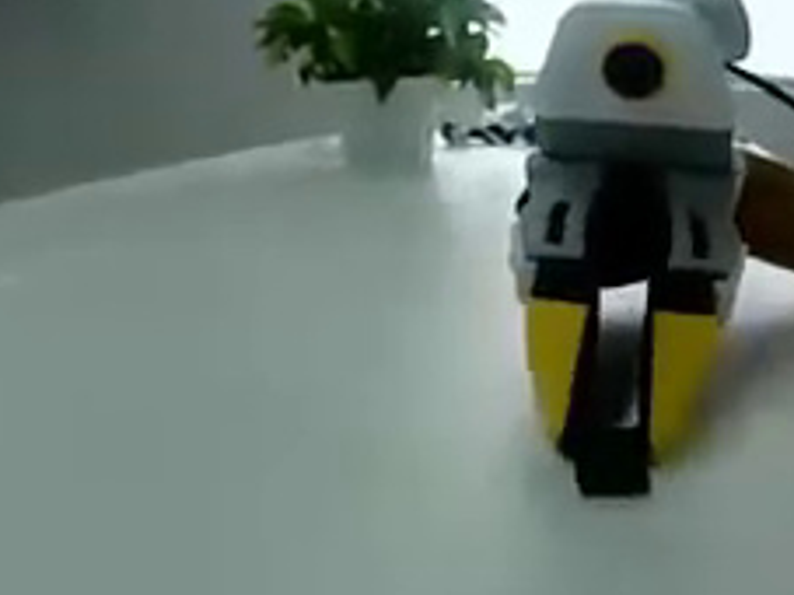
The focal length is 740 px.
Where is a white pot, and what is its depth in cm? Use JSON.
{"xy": [383, 131], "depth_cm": 96.0}
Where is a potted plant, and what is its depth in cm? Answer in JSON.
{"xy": [397, 33], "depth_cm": 93.8}
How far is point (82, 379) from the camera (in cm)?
30.1
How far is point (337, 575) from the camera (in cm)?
17.0
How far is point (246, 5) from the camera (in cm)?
247.1
